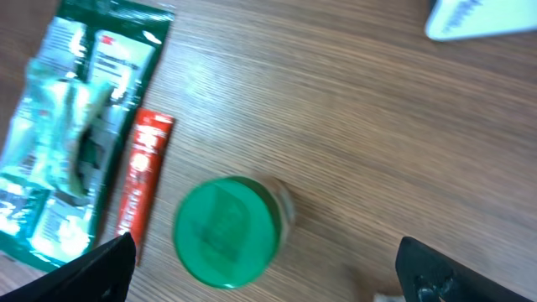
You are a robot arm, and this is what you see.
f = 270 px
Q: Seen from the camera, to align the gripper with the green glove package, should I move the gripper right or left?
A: left
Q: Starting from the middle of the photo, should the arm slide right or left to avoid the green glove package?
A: right
